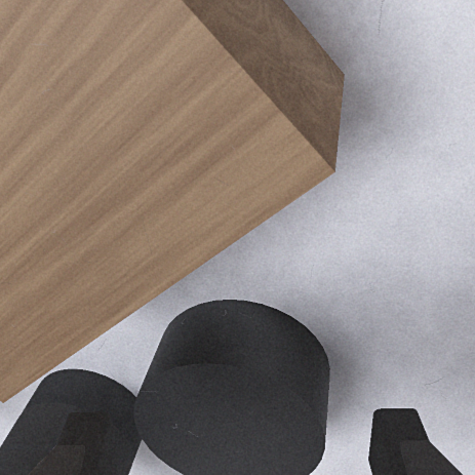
[INFO] wrist cam up-down from the tool axis to the block at (99, 154): 65 mm up.
[INFO] TCP to the cylinder at (236, 393) along tool axis: 26 mm.
[INFO] end effector lateral offset to the block at (99, 154): 23 mm to the left.
[INFO] the spot at pixel (427, 203) left/right from fingers: 46 mm to the right.
[INFO] finger-to-spot at pixel (367, 297) gap: 56 mm.
[INFO] the spot at pixel (289, 364) left-right relation to gripper: Right.
